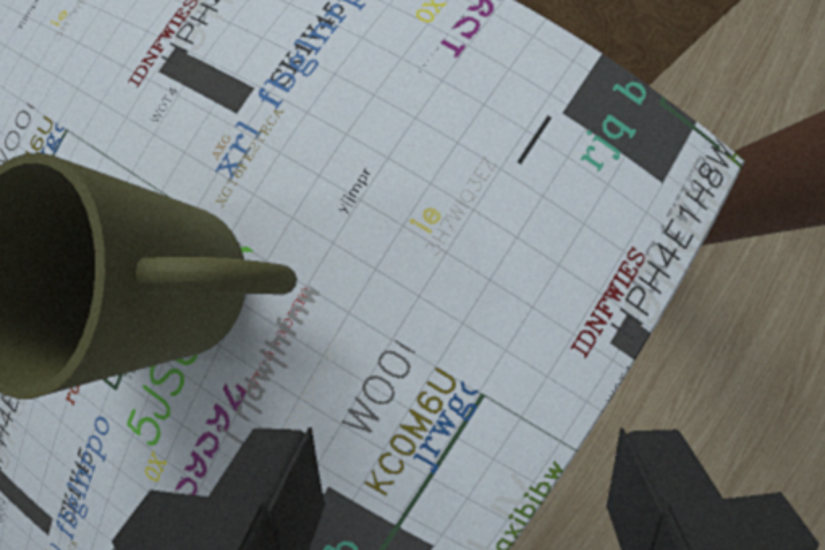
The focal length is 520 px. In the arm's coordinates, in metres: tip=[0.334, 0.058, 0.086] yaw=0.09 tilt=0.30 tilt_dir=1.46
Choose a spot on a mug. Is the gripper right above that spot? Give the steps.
Mug: at (49, 277)
Going straight down, the gripper lands at: (450, 387)
Gap right in the image ≈ -0.152 m
Gap up in the image ≈ 0.049 m
Image right, in the arm's axes = (cos(yaw), sin(yaw)) = (cos(0.09), sin(0.09)) = (0.996, 0.090)
Image up, in the arm's axes = (-sin(yaw), cos(yaw)) = (-0.090, 0.996)
Move = gap right · image right + gap up · image up = -0.152 · (0.996, 0.090) + 0.049 · (-0.090, 0.996) = (-0.156, 0.035) m
New position = tip + move = (0.334, 0.058) + (-0.156, 0.035) = (0.178, 0.093) m
Distance to move = √((-0.156)² + 0.035²) = 0.160 m
Lined up (within 0.02 m)? 0.160 ≥ 0.02, so no
